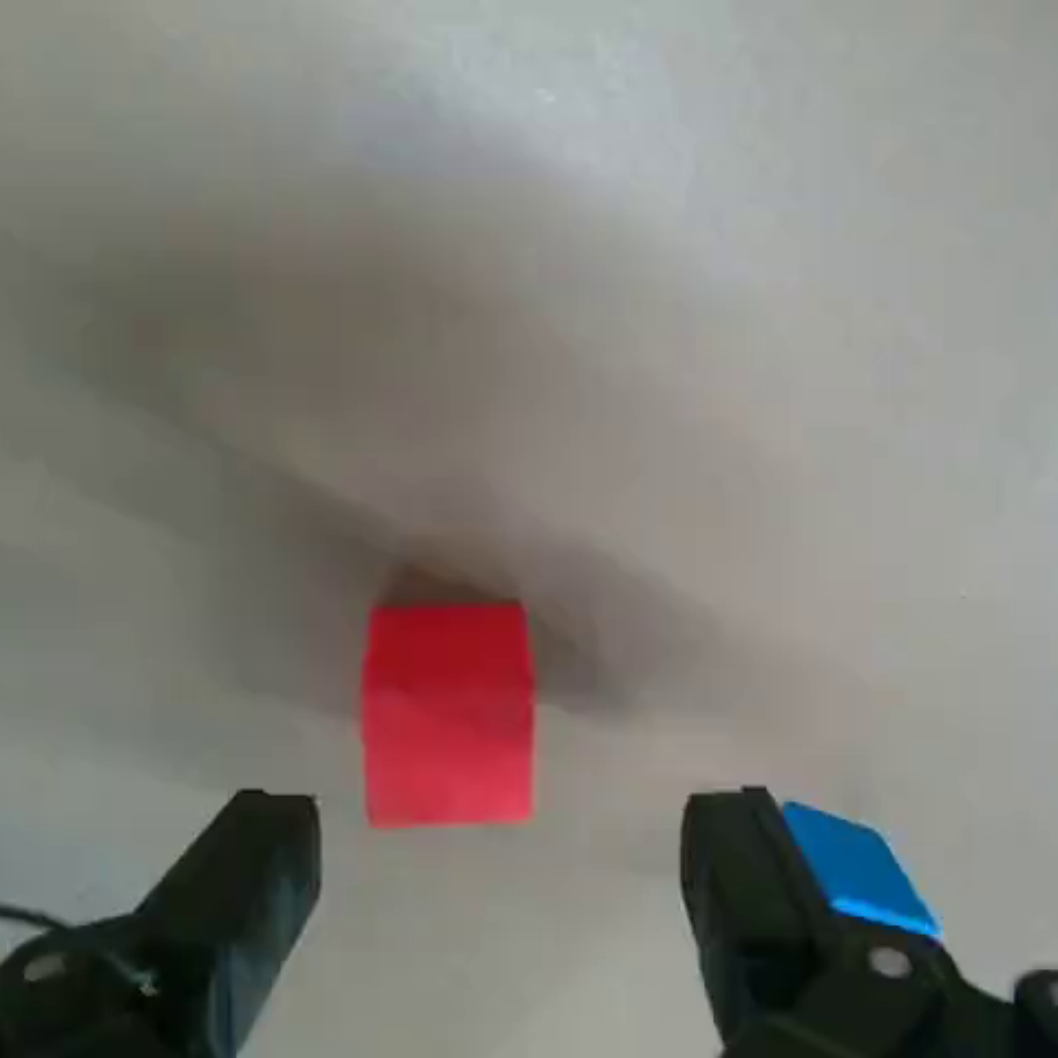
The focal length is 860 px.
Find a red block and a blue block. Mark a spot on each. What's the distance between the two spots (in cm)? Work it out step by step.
Red block: pixel (447, 710), depth: about 16.8 cm
Blue block: pixel (853, 866), depth: about 22.8 cm
Gap in the image plane: about 11.5 cm
Depth gap = 22.8 - 16.8 = 6.0 cm
Total distance = sqrt(gap in the image plane^2 + depth gap^2) = sqrt(11.5^2 + 6.0^2) = 13.0 cm
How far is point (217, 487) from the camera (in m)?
0.18
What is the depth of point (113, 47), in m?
0.15
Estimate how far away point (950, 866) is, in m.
0.26
